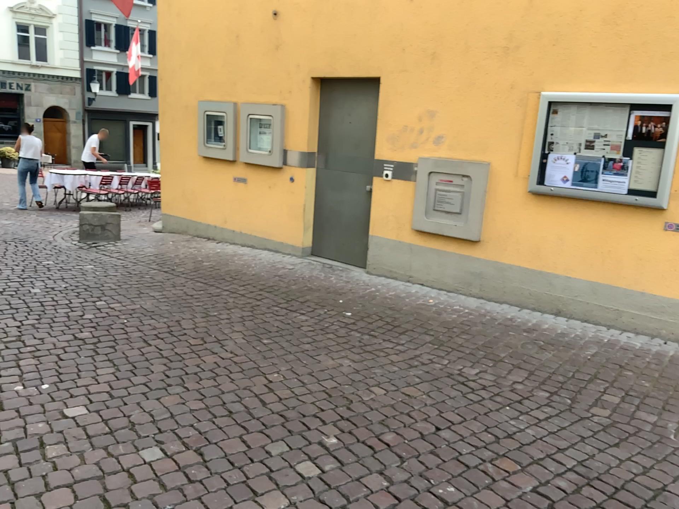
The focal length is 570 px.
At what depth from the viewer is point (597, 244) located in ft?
14.9

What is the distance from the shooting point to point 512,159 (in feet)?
16.4

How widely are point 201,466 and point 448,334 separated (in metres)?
2.27

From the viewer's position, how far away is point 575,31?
444 cm

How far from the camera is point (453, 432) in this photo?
8.89 ft

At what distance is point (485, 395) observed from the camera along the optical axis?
313cm

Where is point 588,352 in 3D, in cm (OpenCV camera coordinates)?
(172, 66, 382)

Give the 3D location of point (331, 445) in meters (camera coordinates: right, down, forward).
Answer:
(-0.01, 0.85, 2.51)

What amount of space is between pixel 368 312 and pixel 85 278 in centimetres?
253

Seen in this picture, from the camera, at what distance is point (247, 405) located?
2.82 m

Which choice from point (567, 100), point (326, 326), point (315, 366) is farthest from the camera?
point (567, 100)

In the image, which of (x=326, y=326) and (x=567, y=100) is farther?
(x=567, y=100)

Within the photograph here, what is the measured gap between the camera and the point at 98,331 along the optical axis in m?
3.69

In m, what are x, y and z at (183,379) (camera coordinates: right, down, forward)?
(-0.82, 0.68, 3.07)

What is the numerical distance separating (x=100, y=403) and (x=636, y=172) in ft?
12.9

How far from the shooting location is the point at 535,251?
16.1 ft

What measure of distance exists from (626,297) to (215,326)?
3.17 meters

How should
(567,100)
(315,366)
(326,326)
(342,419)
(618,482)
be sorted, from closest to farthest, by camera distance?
1. (618,482)
2. (342,419)
3. (315,366)
4. (326,326)
5. (567,100)

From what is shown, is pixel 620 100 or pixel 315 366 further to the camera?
pixel 620 100

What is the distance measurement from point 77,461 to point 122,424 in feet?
1.03

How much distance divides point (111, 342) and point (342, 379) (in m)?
1.48

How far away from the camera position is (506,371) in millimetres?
3477

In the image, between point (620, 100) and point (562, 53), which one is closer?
point (620, 100)
